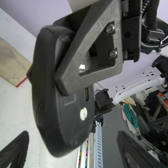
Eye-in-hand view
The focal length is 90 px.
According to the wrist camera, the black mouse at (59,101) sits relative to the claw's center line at 5.1 cm up.
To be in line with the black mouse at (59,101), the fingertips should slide 1.0 cm left.
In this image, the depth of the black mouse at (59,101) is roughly 5.9 cm.
